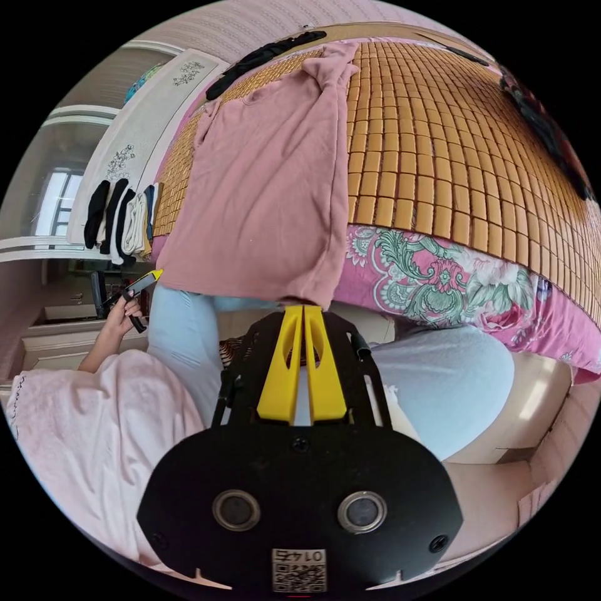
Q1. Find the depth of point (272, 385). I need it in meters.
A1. It's about 0.068 m away.

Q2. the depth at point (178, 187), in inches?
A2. Roughly 16.8 in from the viewpoint.

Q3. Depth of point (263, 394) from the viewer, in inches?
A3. 2.5 in from the camera.

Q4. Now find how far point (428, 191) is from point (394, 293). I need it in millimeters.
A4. approx 128 mm

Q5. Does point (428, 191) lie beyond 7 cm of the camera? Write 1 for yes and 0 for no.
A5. 1

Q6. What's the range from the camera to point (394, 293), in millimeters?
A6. I'd estimate 189 mm.

